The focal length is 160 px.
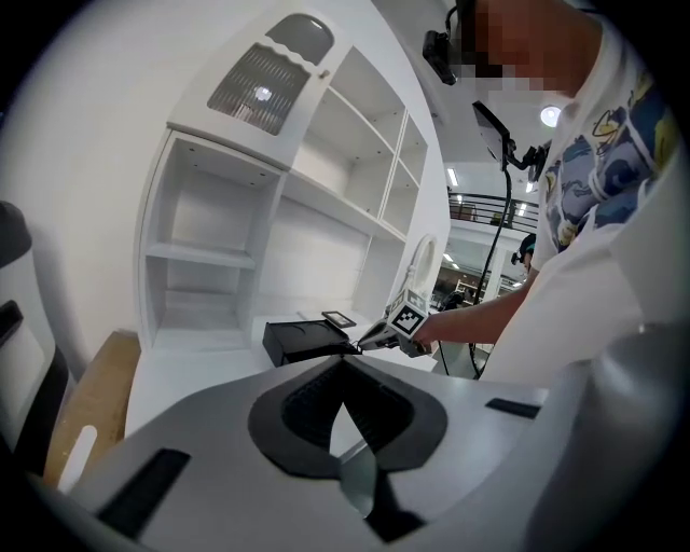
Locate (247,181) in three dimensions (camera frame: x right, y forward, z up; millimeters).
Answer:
(-294, 420, 297)

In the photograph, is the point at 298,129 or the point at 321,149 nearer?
the point at 298,129

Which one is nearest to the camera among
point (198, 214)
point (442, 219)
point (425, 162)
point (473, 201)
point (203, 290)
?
point (198, 214)

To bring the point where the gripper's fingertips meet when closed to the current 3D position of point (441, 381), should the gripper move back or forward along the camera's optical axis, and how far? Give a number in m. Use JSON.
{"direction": "back", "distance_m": 0.045}

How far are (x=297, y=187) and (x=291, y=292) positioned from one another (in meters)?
0.460

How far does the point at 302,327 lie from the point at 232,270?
0.330 m

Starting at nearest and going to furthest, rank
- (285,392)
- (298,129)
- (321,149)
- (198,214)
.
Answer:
1. (285,392)
2. (298,129)
3. (198,214)
4. (321,149)

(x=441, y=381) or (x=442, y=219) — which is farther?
(x=442, y=219)

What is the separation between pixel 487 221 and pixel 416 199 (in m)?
4.136

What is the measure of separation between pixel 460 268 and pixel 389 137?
497.1 cm

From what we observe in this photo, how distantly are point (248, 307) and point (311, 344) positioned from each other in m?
0.204

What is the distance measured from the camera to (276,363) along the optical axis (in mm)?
386

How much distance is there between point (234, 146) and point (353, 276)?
2.745ft

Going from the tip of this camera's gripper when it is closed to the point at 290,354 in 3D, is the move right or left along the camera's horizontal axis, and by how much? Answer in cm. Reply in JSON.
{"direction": "left", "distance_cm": 13.9}

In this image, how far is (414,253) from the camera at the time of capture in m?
1.507

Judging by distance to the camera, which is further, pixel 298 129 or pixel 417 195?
pixel 417 195

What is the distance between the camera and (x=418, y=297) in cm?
35.5

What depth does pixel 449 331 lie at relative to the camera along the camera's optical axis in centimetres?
29.9

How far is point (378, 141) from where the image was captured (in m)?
0.527

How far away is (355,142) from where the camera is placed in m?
0.572

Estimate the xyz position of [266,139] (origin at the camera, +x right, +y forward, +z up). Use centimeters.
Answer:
(-16.8, 27.8, 30.7)

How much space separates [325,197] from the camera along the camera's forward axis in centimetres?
48.9

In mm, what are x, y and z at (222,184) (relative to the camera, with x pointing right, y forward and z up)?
(-393, 421, 304)

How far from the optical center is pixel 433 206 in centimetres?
156.9

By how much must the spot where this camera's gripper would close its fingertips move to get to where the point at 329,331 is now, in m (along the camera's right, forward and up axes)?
(-0.054, 0.445, -0.139)

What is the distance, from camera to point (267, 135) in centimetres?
27.5

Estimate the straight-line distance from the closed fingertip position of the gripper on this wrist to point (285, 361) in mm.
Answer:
331
